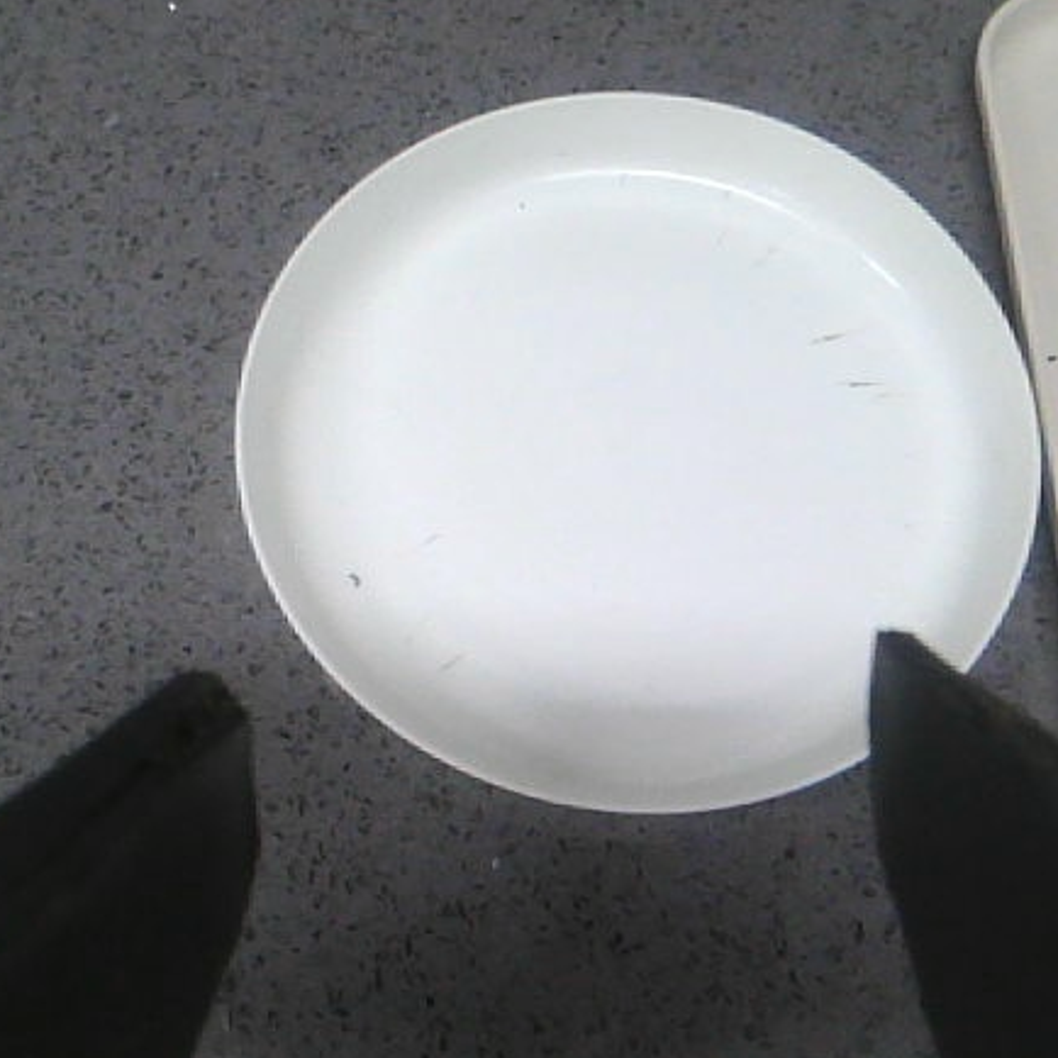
Operator: Tell me how wide the plate seen at column 637, row 408 is. (in inches)
Robot: ~7.1 inches
Operator: Distance of the plate seen at column 637, row 408 from the lens, in inches?
Robot: ~11.6 inches
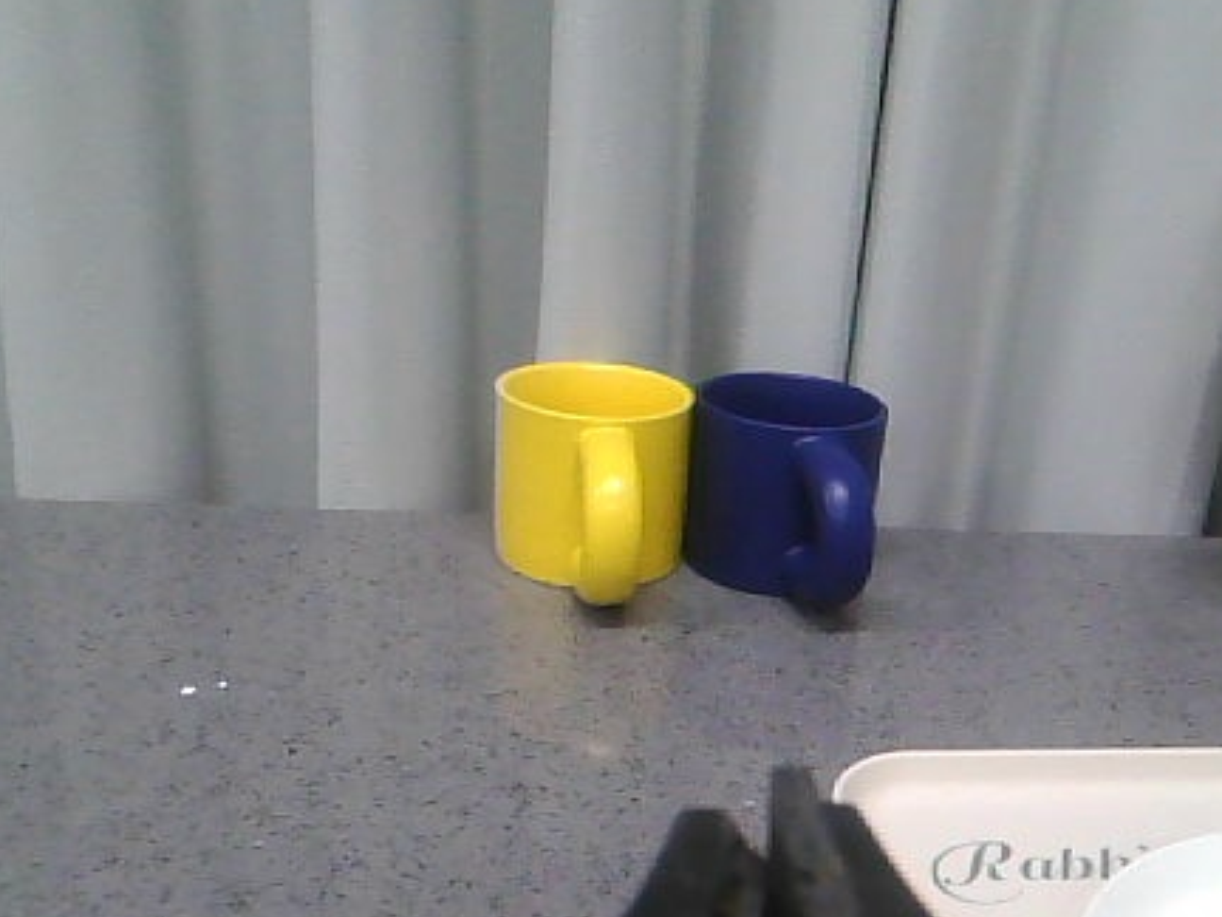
Operator: Tell me how wide the yellow mug seen at column 592, row 434 is. (in inches)
Robot: ~3.3 inches
Operator: Distance of the yellow mug seen at column 592, row 434 from the lens, in inches?
Robot: ~22.7 inches
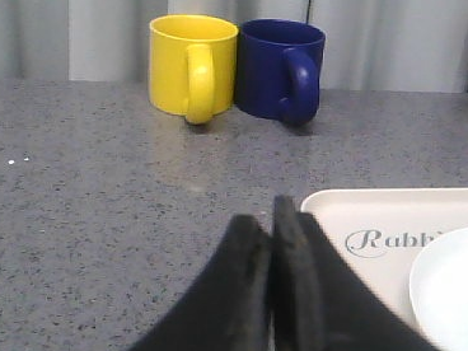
Operator: Distance of the yellow mug seen at column 193, row 46 from the lens, in inches?
Robot: ~22.7 inches
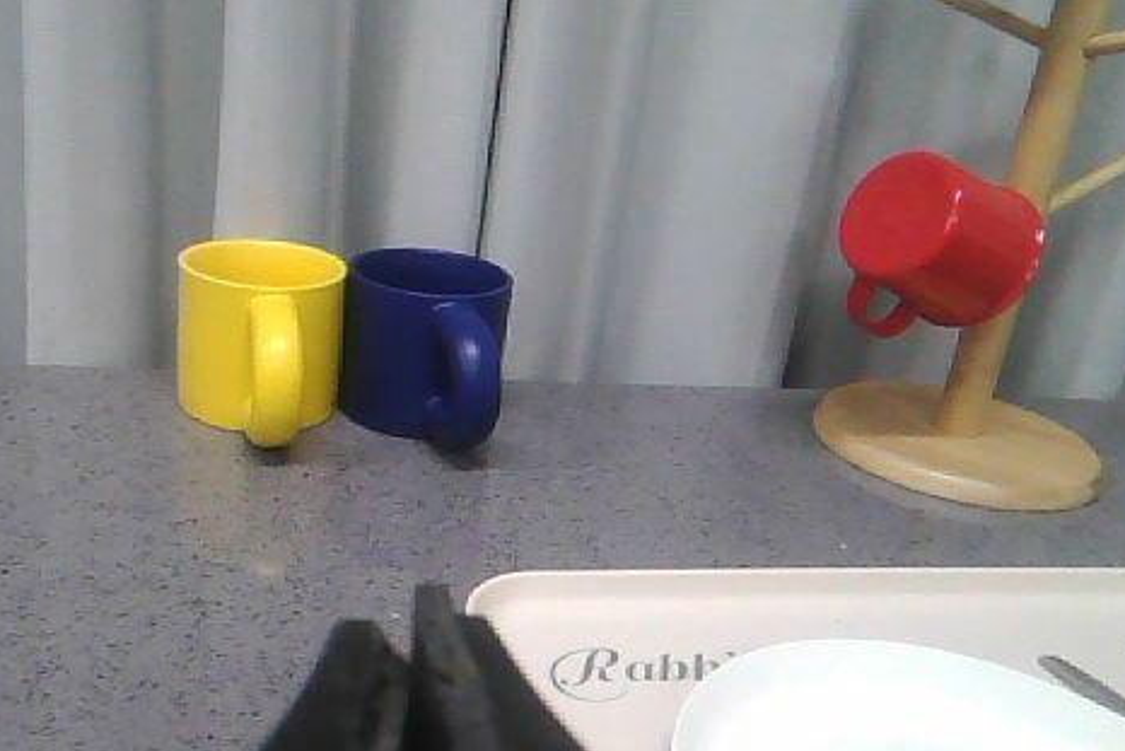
Operator: Distance of the tray seen at column 609, row 643 from the lens, in inches?
Robot: ~18.0 inches
